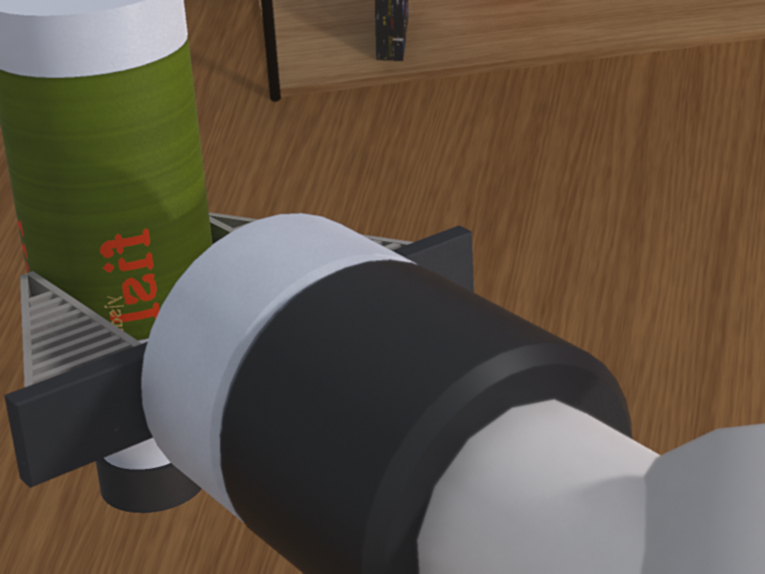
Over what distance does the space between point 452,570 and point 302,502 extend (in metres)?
0.034

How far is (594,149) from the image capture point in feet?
6.695

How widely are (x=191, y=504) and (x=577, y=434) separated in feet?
4.765

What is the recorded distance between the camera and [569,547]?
0.882 feet

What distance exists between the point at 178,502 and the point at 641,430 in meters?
1.360

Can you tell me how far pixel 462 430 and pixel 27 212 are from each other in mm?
158

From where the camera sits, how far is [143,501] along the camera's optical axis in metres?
0.443

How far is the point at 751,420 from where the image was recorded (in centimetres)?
176.6

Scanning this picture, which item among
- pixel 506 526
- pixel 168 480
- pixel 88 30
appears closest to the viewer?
pixel 506 526

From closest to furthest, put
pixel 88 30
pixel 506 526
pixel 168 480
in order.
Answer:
pixel 506 526 < pixel 88 30 < pixel 168 480

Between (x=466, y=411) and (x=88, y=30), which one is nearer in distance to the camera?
(x=466, y=411)

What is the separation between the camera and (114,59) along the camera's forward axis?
1.242ft

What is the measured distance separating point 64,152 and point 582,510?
0.572ft

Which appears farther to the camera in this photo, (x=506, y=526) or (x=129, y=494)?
(x=129, y=494)

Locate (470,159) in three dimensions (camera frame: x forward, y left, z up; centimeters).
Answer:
(203.3, -11.2, 16.1)

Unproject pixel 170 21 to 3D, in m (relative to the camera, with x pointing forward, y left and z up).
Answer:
(0.388, 0.051, 0.064)

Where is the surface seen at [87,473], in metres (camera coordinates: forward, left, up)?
(1.736, 0.318, -0.200)

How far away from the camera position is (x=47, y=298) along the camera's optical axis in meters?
0.398

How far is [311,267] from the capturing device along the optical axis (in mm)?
334

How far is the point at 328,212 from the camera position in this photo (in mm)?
1977

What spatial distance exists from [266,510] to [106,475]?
0.137 metres

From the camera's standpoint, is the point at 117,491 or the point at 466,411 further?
the point at 117,491

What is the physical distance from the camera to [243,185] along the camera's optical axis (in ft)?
6.596
